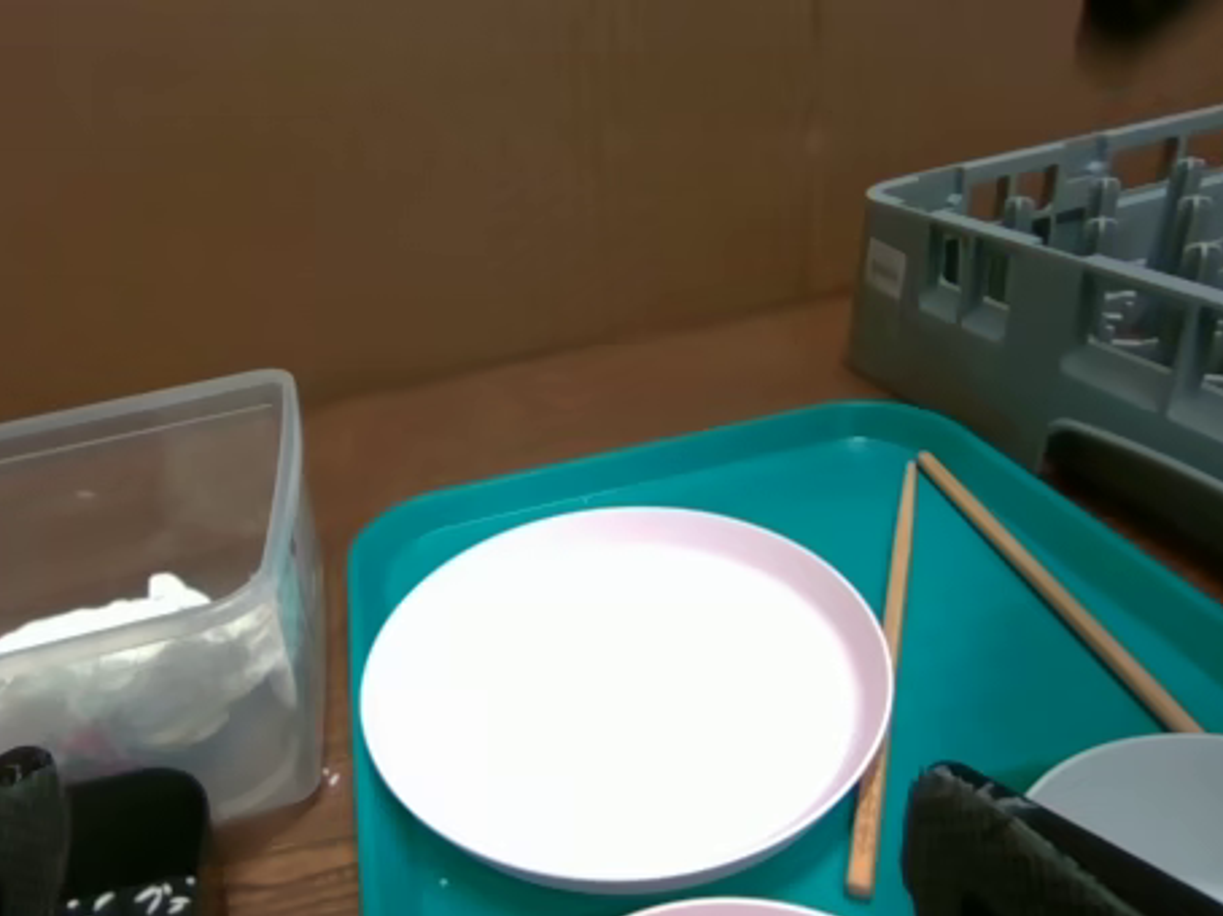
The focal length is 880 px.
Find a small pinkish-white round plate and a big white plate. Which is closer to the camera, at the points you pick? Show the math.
Small pinkish-white round plate: pixel (629, 677), depth ≈ 33.1 cm
Big white plate: pixel (1221, 806), depth ≈ 22.0 cm
Comparison: 22.0 < 33.1
Closer: big white plate
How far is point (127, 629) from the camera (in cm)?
25.6
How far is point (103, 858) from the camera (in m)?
0.280
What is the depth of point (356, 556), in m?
0.410
